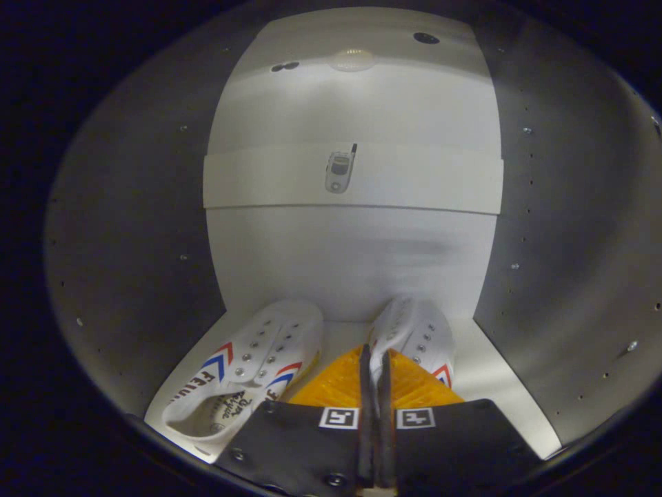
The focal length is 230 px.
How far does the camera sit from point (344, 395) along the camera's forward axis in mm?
85

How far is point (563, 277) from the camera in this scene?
0.096m

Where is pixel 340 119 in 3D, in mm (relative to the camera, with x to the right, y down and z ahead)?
(1, -153, 199)

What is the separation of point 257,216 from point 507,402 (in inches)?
12.73

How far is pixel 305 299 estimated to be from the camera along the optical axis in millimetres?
265

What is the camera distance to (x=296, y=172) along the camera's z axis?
0.219 m

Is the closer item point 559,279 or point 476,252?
point 559,279

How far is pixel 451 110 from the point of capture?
0.577ft

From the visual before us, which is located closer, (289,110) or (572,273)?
(572,273)

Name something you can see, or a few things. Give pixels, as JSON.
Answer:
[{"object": "shoe cabinet", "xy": [141, 241]}]

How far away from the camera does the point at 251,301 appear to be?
28.0 centimetres

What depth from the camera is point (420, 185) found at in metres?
0.204

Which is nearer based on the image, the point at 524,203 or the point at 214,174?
the point at 524,203

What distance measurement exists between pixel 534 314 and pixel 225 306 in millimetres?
364

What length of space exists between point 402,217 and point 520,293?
14.7cm

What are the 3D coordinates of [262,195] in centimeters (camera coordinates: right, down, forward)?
(-7.6, -6.5, 23.0)

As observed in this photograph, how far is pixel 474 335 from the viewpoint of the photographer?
0.683 ft

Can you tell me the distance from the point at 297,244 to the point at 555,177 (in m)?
0.257
